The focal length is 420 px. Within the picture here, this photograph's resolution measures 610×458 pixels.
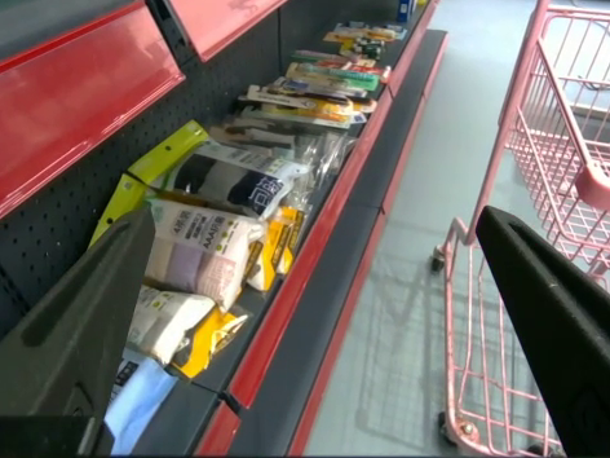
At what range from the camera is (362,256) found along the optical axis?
1144 millimetres

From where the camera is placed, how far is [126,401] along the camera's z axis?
0.428 metres

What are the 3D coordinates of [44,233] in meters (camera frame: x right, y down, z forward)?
(-0.353, 0.006, 0.563)

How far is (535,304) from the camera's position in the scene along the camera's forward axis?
101 millimetres

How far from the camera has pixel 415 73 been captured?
6.169ft

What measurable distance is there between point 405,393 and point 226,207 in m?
0.688

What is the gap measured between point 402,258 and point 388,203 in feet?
0.575

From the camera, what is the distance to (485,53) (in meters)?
2.551

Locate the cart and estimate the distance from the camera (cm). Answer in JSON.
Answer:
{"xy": [597, 179], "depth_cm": 43.5}

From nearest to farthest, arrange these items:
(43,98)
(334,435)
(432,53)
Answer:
(43,98)
(334,435)
(432,53)

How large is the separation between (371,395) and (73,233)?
741 millimetres

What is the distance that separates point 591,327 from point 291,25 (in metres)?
1.196

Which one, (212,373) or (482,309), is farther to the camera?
(482,309)

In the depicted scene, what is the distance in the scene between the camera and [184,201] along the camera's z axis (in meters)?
0.621

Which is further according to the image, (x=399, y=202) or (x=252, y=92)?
(x=399, y=202)

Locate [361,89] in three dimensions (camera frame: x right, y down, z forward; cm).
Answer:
(13.4, -32.8, 102.1)

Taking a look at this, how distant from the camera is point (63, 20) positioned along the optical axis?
0.164 meters

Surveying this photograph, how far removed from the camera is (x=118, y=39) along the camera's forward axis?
0.182 metres
